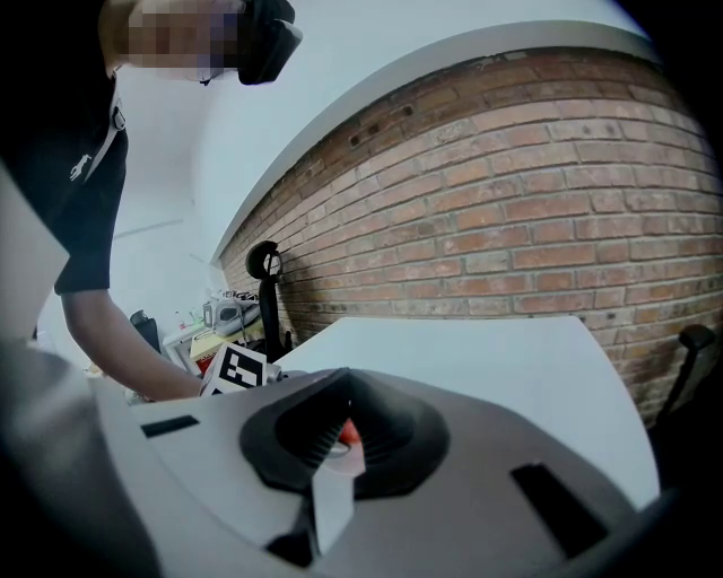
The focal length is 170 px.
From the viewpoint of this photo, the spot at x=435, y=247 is 16.8 inches away.
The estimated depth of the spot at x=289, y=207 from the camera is 27.8 inches.
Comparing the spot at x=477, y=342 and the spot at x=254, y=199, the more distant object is the spot at x=254, y=199.
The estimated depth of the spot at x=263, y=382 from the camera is 6.8 inches.
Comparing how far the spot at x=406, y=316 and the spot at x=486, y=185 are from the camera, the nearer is the spot at x=486, y=185.
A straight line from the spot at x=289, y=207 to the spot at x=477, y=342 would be 33.4 inches long.
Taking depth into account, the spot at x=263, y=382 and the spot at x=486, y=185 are 21.6 inches apart.
